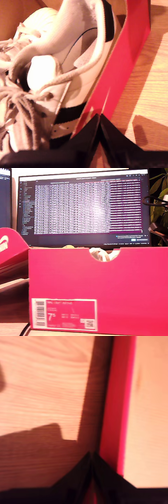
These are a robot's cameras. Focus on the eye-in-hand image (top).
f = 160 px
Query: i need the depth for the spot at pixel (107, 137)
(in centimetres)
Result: approx. 9.1 cm
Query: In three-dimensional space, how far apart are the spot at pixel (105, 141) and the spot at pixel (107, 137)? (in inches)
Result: approx. 0.2 in
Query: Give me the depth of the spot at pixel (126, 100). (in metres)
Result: approx. 0.199 m
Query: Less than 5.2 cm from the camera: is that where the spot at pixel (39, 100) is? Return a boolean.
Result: false
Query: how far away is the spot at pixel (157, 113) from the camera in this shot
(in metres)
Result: approx. 0.179 m
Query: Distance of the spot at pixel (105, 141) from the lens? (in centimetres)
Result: approx. 9.4 cm
